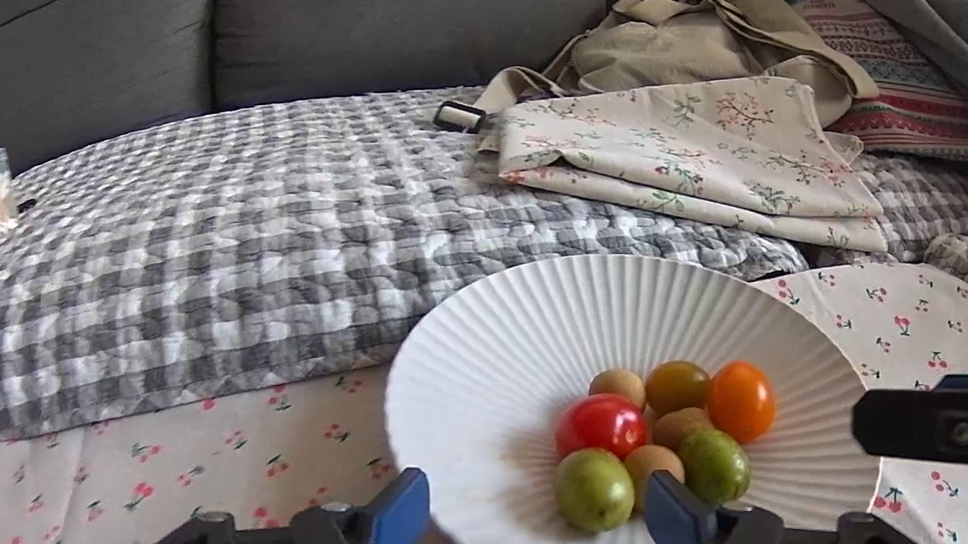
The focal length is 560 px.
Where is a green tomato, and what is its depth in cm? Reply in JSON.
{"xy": [592, 486], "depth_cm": 19.2}
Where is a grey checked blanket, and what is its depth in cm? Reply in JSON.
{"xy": [253, 248], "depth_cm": 29.4}
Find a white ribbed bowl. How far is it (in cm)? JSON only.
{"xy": [484, 377], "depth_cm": 26.0}
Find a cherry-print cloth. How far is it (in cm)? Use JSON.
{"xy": [115, 482], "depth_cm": 22.2}
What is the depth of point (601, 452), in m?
0.203
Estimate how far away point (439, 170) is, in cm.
38.5
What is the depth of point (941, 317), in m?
0.321
